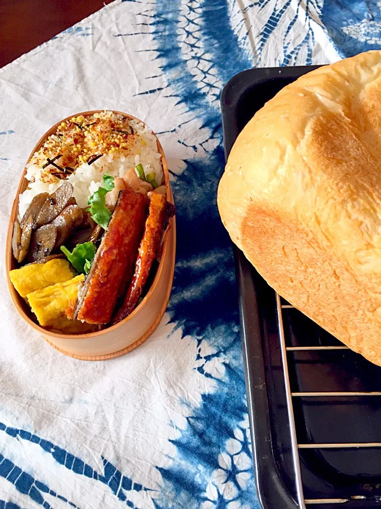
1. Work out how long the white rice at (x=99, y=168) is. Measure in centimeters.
roughly 10.7 cm
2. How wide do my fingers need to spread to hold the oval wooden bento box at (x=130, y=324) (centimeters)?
roughly 10.8 cm
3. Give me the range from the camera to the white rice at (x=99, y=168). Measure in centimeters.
roughly 46.5 cm
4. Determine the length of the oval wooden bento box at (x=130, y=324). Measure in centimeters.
roughly 16.8 cm
